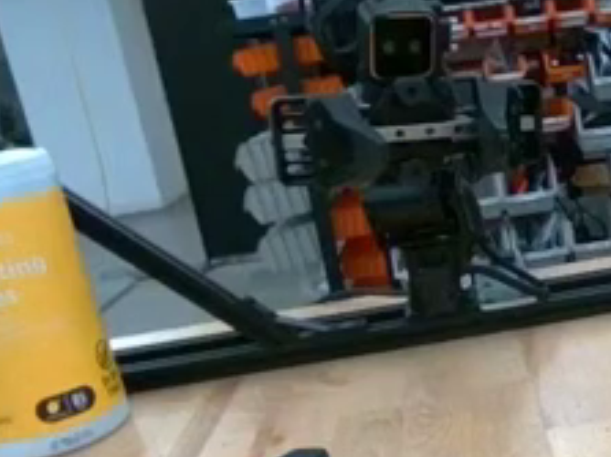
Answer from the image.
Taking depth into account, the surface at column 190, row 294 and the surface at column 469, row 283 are 234 millimetres apart.
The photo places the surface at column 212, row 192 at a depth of 4654 millimetres.
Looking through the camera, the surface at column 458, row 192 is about 719 millimetres away.
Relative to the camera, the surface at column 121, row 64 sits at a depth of 5661 millimetres.
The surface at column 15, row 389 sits 679 millimetres from the camera.
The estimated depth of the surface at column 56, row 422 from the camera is 685 millimetres.
